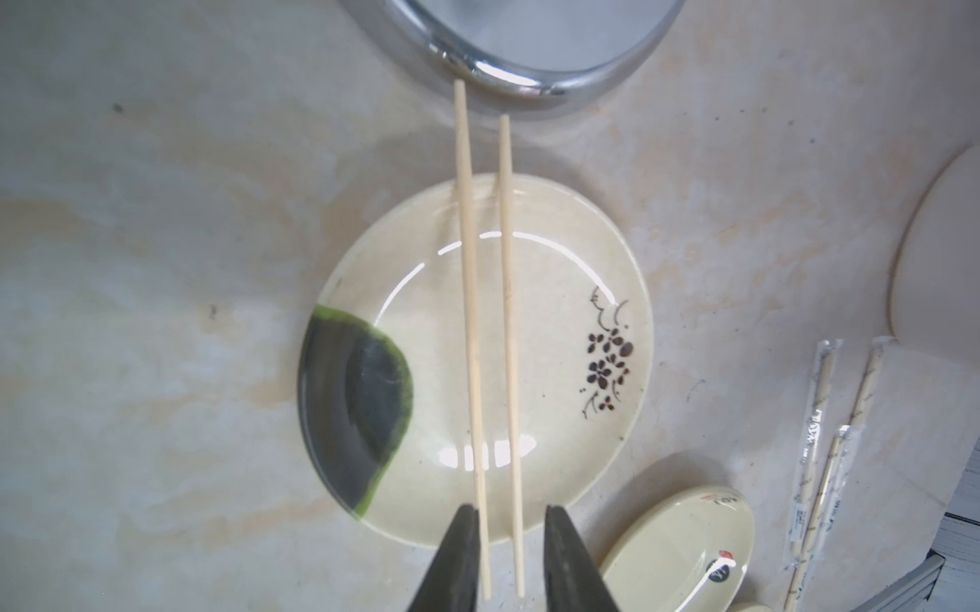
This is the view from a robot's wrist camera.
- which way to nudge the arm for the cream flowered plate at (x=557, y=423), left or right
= right
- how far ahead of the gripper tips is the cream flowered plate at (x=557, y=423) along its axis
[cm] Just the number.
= 7.2
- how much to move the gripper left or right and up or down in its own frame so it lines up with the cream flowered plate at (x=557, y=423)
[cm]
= 2.8 to the right, 3.3 down
